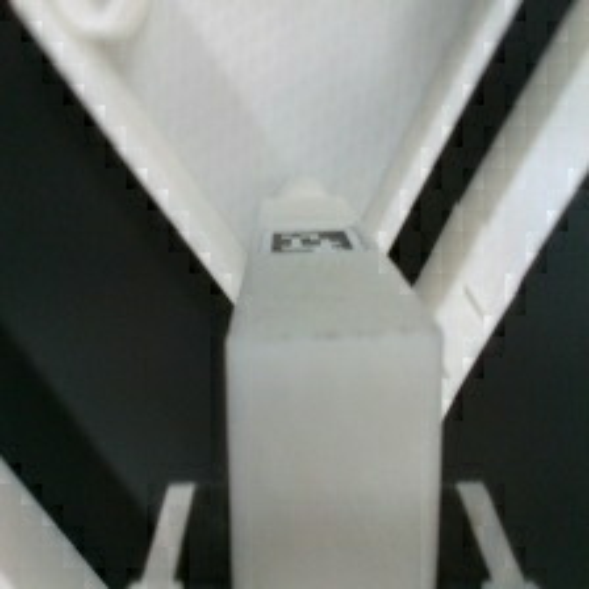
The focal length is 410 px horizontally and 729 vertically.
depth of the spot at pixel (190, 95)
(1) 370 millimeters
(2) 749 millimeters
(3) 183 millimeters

(3) 183 millimeters

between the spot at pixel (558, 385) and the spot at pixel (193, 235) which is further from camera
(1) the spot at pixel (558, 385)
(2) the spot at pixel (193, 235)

(1) the spot at pixel (558, 385)

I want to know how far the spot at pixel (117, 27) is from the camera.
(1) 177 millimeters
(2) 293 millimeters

(1) 177 millimeters

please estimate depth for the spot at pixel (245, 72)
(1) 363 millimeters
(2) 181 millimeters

(2) 181 millimeters

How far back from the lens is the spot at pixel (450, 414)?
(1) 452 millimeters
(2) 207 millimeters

(2) 207 millimeters

